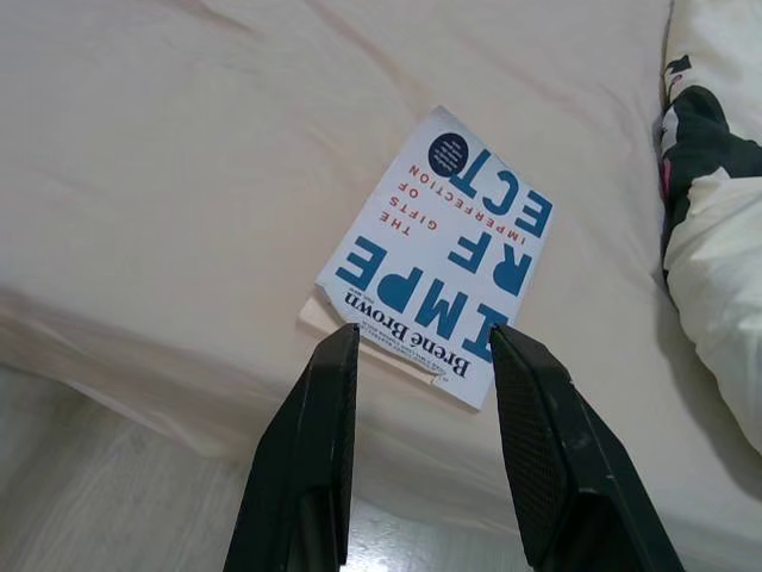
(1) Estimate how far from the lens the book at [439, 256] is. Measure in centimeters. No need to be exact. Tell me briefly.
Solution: The depth of the book at [439, 256] is 37 cm.
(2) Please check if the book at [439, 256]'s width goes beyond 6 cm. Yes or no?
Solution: Yes.
